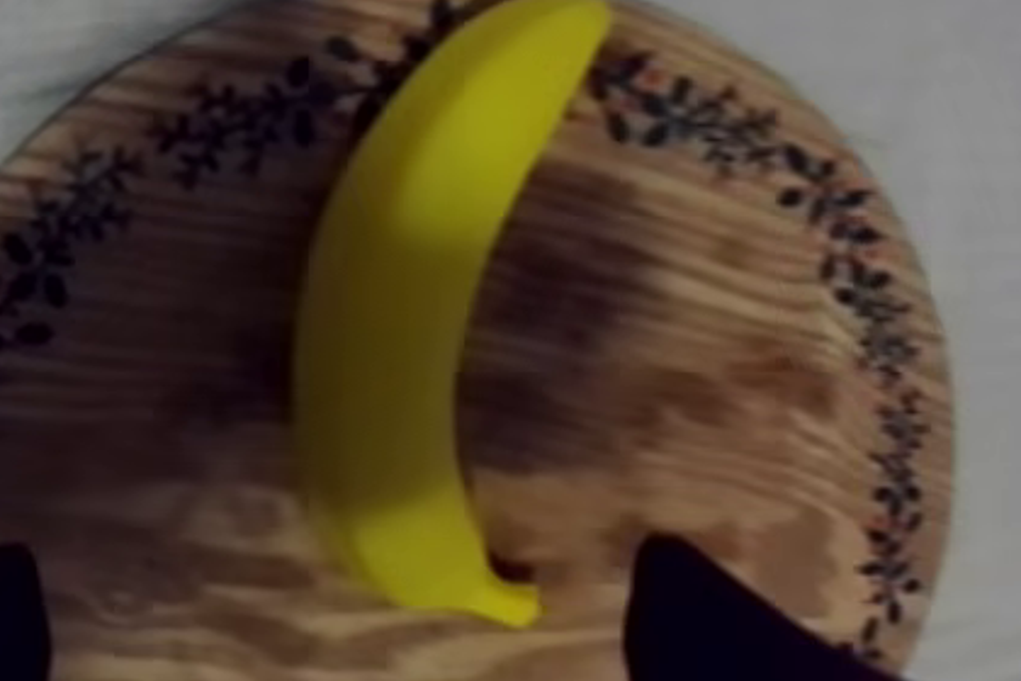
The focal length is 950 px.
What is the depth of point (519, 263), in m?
0.21
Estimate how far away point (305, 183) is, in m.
0.20
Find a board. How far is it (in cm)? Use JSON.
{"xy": [79, 368], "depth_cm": 19.7}
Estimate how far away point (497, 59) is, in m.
0.17
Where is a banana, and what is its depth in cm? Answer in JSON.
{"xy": [419, 295], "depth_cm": 17.5}
